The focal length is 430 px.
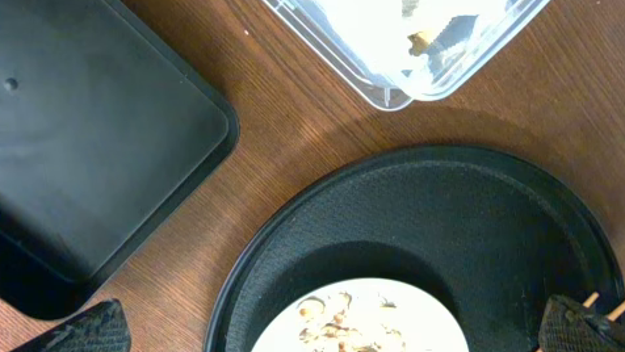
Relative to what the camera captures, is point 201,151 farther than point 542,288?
No

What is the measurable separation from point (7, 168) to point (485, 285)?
0.37m

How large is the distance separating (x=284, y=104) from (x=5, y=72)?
18.4 cm

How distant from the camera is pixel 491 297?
1.179ft

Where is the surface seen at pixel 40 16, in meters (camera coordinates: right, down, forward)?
(-0.178, -0.105, 0.288)

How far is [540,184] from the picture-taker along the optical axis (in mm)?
341

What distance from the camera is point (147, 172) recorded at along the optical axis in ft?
1.02

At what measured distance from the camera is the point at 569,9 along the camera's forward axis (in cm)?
33.1

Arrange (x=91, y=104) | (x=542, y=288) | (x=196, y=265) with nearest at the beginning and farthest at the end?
(x=91, y=104)
(x=196, y=265)
(x=542, y=288)

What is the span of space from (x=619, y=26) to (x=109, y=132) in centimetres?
41.1

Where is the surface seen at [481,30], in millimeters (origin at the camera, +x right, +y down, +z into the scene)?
(109, -94, 267)

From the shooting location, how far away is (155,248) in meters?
0.32

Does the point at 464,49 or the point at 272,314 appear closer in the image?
the point at 464,49

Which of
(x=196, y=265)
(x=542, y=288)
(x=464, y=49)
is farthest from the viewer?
(x=542, y=288)

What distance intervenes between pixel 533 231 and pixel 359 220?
0.508ft

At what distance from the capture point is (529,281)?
1.185 feet

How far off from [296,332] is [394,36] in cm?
23.0

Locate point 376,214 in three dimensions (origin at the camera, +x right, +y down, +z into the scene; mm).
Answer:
(51, 30, 335)

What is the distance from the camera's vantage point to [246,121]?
1.035 feet

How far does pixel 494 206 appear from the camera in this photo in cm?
34.5

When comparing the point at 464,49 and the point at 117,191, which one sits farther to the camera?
the point at 117,191

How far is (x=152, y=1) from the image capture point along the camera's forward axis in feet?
0.97

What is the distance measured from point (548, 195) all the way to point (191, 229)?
289 mm
